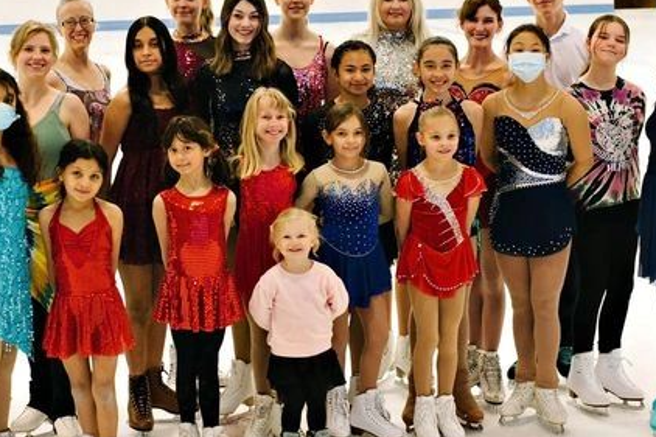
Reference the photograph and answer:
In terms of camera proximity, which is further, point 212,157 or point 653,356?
point 653,356

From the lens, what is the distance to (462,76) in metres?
4.91

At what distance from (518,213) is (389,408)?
78 centimetres

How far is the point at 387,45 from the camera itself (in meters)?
4.91

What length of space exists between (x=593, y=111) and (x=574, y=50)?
501 mm

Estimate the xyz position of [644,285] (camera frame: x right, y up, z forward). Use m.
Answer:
(1.30, -0.27, 6.62)

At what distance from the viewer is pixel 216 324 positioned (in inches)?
167

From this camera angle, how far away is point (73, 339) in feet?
13.4

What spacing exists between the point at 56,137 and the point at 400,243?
1.02 m

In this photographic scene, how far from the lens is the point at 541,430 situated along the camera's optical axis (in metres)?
4.67

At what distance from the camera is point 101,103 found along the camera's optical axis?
4821mm

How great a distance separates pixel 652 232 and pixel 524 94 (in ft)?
1.79

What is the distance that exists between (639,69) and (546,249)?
8892mm

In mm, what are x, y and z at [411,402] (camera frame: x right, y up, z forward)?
(242, -534, 4669)

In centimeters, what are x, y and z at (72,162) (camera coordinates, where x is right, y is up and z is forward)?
(-65, 14, 405)

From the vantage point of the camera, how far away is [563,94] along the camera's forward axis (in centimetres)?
460

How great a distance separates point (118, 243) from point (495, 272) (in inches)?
52.2

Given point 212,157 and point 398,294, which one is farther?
point 398,294

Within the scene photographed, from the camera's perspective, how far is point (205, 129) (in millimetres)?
4215

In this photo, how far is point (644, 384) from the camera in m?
5.17

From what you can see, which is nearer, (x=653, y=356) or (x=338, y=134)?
(x=338, y=134)
